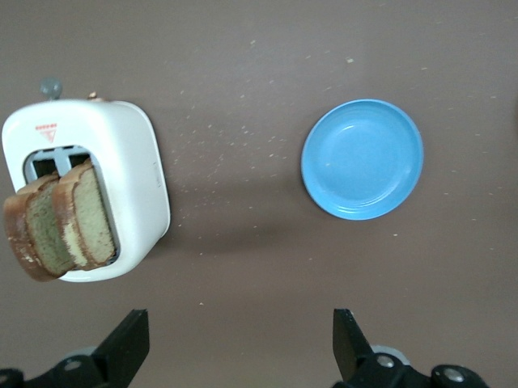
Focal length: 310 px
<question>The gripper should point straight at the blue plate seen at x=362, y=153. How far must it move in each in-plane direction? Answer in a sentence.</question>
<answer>Adjust 6.9 inches to the right and 4.1 inches up.</answer>
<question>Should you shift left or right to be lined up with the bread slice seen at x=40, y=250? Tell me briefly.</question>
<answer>Left for the bread slice seen at x=40, y=250.</answer>
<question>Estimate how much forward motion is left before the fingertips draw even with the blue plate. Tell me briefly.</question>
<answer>Approximately 14.4 inches.</answer>
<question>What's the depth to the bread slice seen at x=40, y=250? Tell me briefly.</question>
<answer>Looks like 12.6 inches.</answer>
